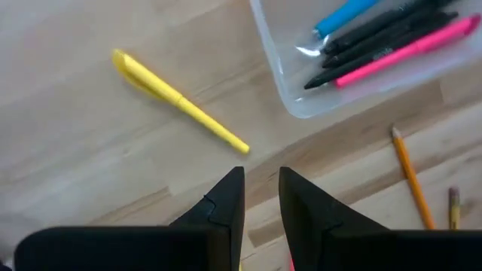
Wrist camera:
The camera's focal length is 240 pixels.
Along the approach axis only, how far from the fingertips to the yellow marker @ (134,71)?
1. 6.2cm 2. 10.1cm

2. 10.1cm

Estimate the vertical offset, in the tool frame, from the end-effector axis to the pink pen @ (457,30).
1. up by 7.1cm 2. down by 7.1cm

1. up by 7.1cm

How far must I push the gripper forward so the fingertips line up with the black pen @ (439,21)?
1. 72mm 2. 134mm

2. 134mm

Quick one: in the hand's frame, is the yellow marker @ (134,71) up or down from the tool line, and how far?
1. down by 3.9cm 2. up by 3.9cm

2. up by 3.9cm

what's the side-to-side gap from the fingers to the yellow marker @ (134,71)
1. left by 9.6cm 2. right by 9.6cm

1. left by 9.6cm

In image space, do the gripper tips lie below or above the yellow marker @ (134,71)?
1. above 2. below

2. below

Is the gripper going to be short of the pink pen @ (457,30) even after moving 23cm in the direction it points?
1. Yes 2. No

2. No

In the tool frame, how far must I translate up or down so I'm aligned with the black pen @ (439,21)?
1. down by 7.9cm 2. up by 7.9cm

2. up by 7.9cm

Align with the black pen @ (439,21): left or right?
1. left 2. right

2. right

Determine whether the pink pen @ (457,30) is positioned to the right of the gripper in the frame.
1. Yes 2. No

1. Yes

